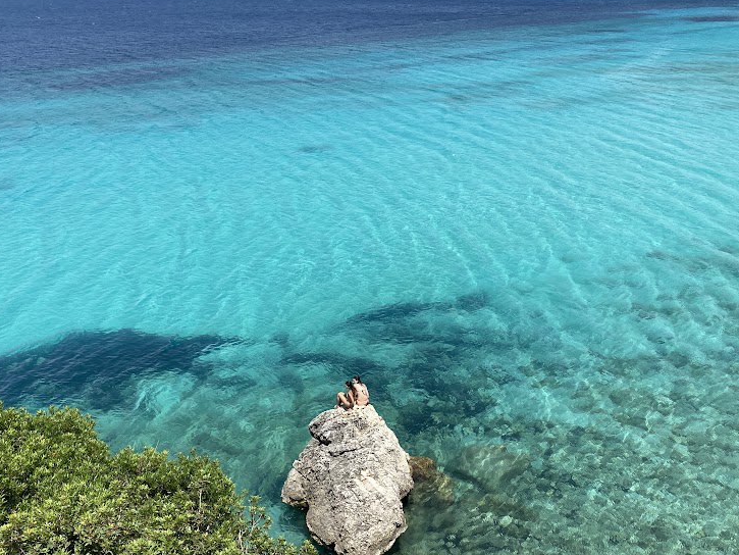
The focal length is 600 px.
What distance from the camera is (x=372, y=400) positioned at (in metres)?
18.5

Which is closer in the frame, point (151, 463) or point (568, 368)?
point (151, 463)

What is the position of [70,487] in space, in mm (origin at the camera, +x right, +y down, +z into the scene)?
(-5032, 3528, 10146)

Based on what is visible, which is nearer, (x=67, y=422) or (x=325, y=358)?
(x=67, y=422)

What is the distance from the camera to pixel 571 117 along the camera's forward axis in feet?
152

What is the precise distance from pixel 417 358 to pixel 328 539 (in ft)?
24.9

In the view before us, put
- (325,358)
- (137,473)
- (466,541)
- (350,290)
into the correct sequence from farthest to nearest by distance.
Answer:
(350,290), (325,358), (466,541), (137,473)

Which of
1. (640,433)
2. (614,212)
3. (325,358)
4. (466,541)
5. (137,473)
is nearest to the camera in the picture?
(137,473)

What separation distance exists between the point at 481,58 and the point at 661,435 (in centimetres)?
6734

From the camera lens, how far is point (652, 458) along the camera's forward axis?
1568 cm

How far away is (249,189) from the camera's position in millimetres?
35102

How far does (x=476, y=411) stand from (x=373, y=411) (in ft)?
12.4

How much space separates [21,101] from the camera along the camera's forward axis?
5439 centimetres

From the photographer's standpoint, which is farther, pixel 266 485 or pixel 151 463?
pixel 266 485

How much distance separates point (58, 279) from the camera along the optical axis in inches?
1028

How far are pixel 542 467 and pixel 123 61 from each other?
78.7m

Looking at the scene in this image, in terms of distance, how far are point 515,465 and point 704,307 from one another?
36.0ft

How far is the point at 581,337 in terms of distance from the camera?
20.8 meters

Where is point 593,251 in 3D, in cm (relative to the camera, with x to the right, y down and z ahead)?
(999, -116, 2646)

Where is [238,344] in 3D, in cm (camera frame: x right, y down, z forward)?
(-474, 240, 2158)

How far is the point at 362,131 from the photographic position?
44.8 m

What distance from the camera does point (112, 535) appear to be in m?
9.46

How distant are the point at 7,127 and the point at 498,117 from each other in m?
38.5
